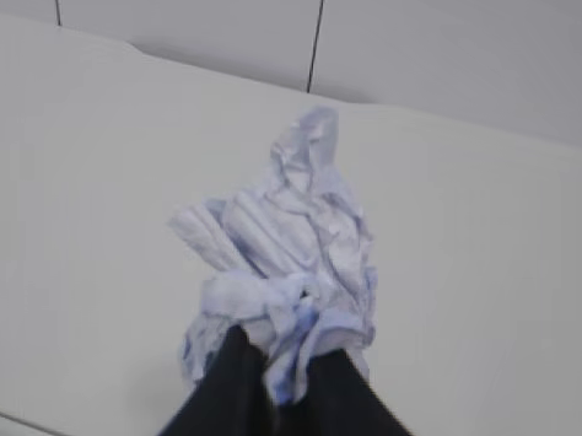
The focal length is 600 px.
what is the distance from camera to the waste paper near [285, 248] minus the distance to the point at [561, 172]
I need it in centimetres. Roughly -64.0 centimetres
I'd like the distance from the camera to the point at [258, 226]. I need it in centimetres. Roughly 12.1 centimetres
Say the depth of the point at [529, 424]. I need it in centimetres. Roughly 46.5 centimetres
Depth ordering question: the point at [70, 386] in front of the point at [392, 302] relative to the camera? Yes
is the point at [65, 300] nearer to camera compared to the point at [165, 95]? Yes
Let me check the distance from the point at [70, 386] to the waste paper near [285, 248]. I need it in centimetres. Roughly 38.7 centimetres
